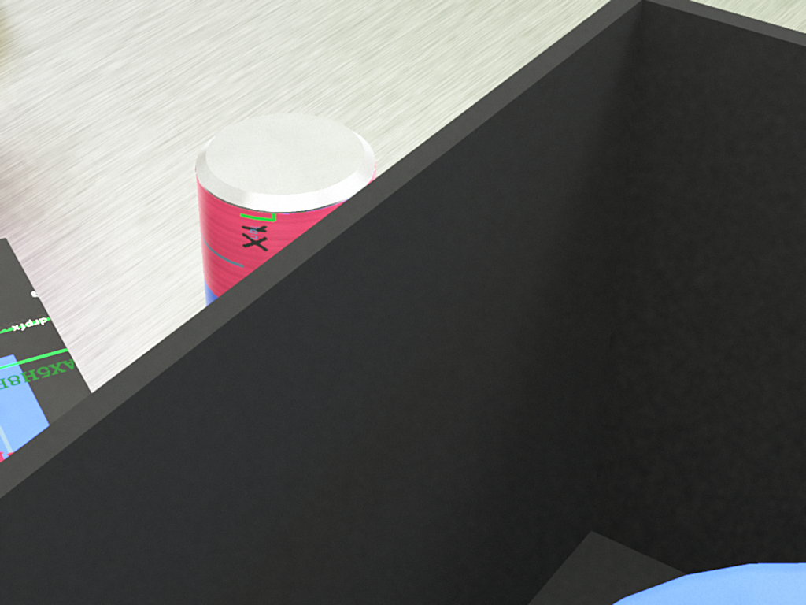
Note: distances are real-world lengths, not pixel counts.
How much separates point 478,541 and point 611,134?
0.446ft

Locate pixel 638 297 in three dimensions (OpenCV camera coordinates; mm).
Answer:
(78, -2, 571)

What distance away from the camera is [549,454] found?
0.576 meters

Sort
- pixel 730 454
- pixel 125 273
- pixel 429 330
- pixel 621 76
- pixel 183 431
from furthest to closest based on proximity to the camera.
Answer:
pixel 125 273 > pixel 730 454 > pixel 621 76 > pixel 429 330 > pixel 183 431

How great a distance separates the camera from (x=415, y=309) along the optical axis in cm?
45.7

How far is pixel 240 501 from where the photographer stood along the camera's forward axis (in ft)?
1.358

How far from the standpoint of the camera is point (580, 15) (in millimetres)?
989

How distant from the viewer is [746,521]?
0.593 metres

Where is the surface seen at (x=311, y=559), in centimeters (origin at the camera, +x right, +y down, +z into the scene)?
(-2.4, 6.8, 45.6)

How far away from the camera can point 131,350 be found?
2.401 feet

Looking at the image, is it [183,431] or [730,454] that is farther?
[730,454]

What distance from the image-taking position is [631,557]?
24.78 inches

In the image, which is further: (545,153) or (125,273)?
(125,273)

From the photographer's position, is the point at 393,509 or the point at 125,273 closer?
the point at 393,509

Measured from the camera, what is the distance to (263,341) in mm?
397

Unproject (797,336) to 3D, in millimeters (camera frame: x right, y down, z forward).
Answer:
(124, 11, 541)

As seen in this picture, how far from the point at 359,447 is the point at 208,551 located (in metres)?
0.062

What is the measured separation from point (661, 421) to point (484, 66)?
388mm

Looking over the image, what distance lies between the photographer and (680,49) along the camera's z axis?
514 millimetres

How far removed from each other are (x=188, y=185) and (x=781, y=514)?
14.55 inches

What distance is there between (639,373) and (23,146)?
40.4 cm

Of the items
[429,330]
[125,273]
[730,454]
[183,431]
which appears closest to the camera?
[183,431]

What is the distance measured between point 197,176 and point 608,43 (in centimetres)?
18.4
